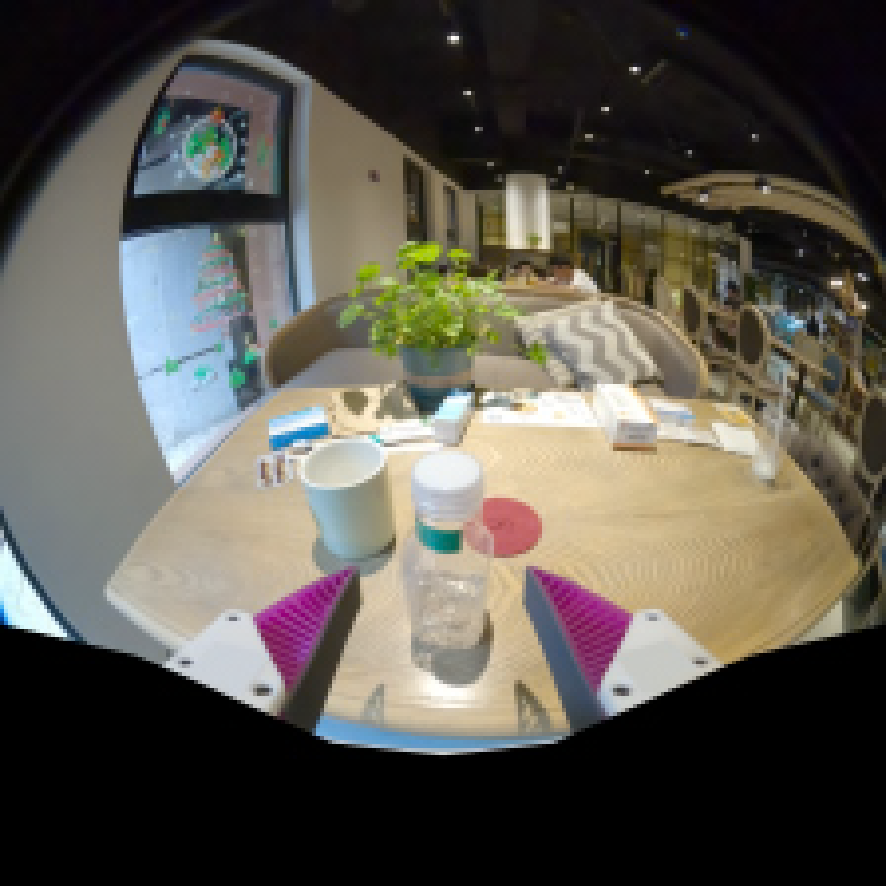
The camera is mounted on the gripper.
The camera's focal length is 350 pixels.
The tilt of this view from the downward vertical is 58°.
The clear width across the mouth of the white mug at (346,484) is 3.2 in.
